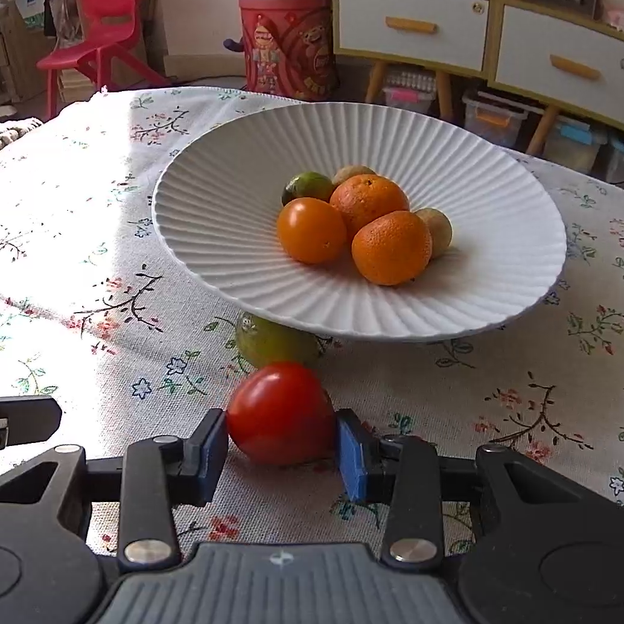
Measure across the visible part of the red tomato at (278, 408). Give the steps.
Actual span ≈ 3.1 cm
Edges: (268, 365), (291, 464)
Span in the image = √((291 − 268)² + (464 − 365)²) = 102 px
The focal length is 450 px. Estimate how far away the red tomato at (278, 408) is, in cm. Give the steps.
Depth = focal length × actual span ÷ span in the image = 450 × 3.1 ÷ 102 = 13.7 cm
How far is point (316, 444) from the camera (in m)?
0.130
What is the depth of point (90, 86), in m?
1.384
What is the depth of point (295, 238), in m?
0.209
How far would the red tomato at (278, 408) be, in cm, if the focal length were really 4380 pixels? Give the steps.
Depth = focal length × actual span ÷ span in the image = 4380 × 3.1 ÷ 102 = 133.1 cm
